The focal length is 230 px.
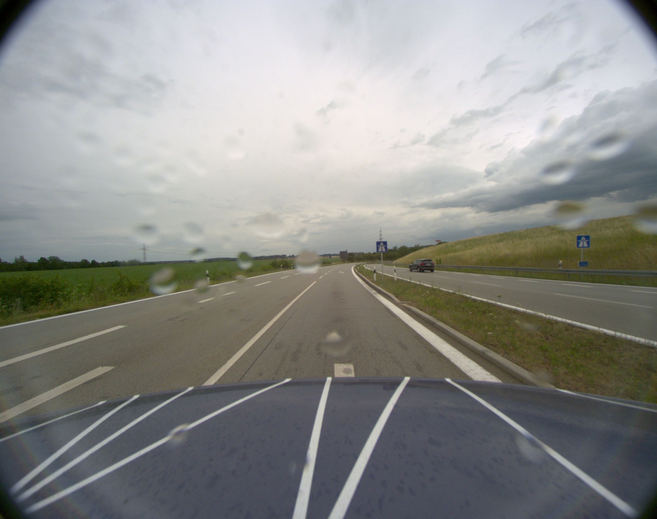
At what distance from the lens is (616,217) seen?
3761 centimetres

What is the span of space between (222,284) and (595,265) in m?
28.7

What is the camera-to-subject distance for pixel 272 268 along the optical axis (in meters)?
38.1

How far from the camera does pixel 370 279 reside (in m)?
18.3

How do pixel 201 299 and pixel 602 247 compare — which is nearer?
pixel 201 299

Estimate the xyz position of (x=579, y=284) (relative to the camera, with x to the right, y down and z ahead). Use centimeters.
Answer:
(1479, 131, 1366)

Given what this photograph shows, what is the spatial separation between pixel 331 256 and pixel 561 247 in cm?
5688

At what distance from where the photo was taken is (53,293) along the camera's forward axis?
10.2 meters

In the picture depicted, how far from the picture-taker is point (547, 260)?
75.2ft

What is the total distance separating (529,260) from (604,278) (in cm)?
951

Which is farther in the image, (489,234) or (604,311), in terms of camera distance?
(489,234)

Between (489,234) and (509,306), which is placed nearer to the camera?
(509,306)

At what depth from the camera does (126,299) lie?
10.8m

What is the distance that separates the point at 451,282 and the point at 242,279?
17.3 m

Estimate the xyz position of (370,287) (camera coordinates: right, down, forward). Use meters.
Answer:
(2.38, 1.51, 13.59)

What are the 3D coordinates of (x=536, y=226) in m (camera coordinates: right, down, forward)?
(39.67, -6.73, 44.17)

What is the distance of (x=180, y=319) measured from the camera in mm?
6734

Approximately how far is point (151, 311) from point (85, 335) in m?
2.67

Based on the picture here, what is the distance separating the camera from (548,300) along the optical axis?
8687 millimetres

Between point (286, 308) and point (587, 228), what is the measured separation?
4463cm

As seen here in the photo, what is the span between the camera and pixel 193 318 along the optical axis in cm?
693

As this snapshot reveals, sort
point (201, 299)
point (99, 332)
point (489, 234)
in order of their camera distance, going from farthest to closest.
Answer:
1. point (489, 234)
2. point (201, 299)
3. point (99, 332)

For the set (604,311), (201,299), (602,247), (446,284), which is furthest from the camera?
(602,247)
